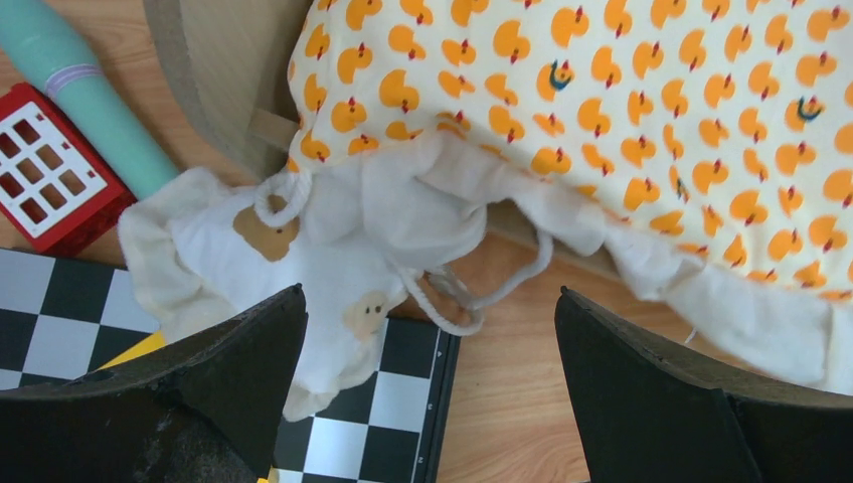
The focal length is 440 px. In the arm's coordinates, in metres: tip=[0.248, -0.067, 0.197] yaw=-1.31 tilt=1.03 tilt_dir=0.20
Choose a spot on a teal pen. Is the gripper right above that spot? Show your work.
Teal pen: at (42, 44)
Where the gripper would land: (405, 300)
Gap right in the image ≈ -0.238 m
Gap up in the image ≈ 0.158 m
Image right, in the arm's axes = (cos(yaw), sin(yaw)) = (cos(-1.31), sin(-1.31)) = (0.258, -0.966)
Image up, in the arm's axes = (-sin(yaw), cos(yaw)) = (0.966, 0.258)
Move = gap right × image right + gap up × image up = -0.238 × (0.258, -0.966) + 0.158 × (0.966, 0.258) = (0.091, 0.271) m
Goal = tip + move = (0.248, -0.067) + (0.091, 0.271) = (0.339, 0.204) m
Distance to move = √(0.091² + 0.271²) = 0.286 m
Lined up (within 0.02 m)? 0.286 ≥ 0.02, so no
